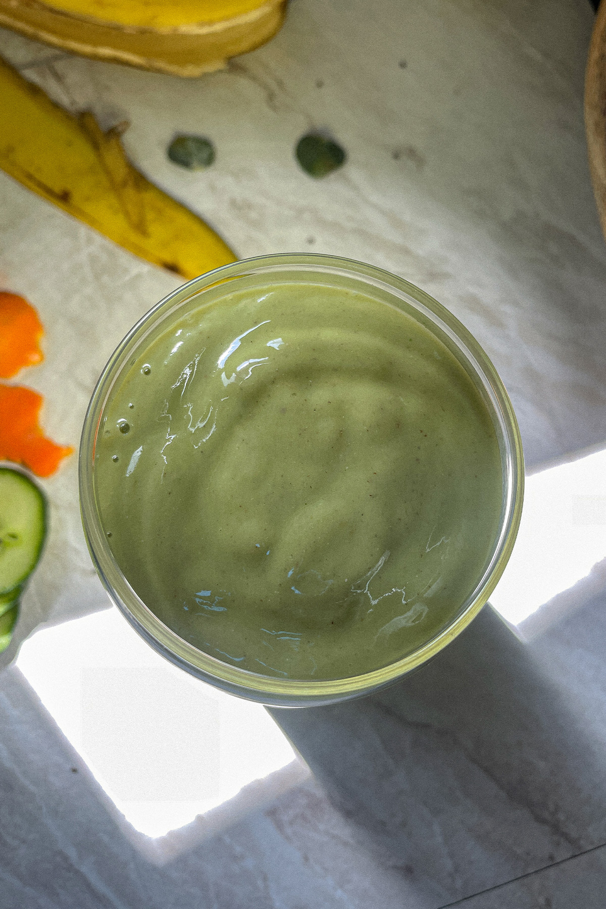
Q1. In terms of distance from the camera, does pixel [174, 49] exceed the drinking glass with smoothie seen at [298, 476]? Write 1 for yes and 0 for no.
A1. 1

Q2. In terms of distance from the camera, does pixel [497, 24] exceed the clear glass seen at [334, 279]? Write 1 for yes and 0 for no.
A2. 1

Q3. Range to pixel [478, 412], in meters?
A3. 0.208 m

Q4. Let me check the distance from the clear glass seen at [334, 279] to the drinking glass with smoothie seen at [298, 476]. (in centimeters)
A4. 4.2 cm

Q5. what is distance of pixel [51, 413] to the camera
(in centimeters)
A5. 23.6 cm

